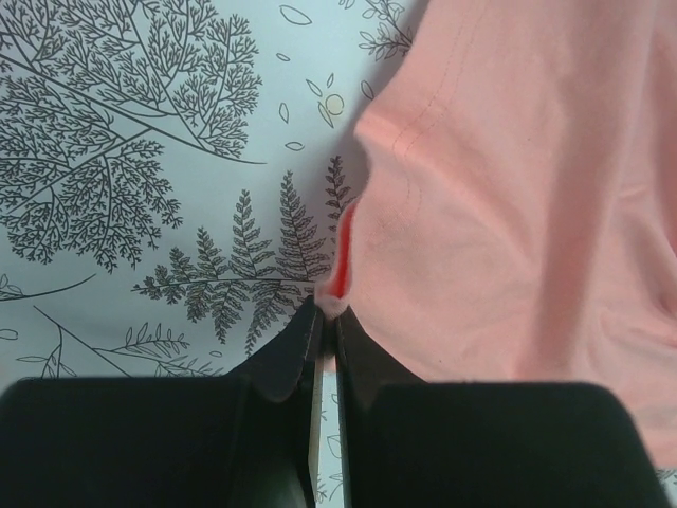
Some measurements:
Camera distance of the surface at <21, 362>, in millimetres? ~145 mm
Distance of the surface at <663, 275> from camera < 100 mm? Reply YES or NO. NO
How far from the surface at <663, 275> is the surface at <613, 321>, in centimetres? ~3.7 cm
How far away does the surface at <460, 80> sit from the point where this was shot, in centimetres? ~16.5 cm
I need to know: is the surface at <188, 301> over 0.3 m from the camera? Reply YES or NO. NO
